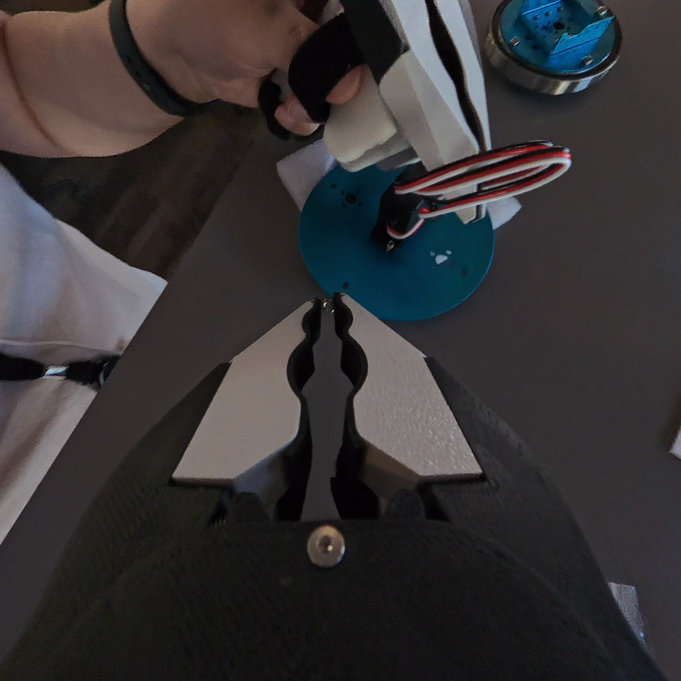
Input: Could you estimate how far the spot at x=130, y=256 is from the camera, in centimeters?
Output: 148.0 centimeters
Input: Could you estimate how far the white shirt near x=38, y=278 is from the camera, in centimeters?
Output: 20.9 centimeters
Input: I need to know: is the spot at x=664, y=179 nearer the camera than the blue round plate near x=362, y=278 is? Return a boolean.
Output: false
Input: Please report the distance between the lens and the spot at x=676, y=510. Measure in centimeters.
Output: 17.7 centimeters
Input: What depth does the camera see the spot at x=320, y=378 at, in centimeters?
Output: 18.9 centimeters
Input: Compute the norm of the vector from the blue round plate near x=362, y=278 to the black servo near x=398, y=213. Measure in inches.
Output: 1.6 inches
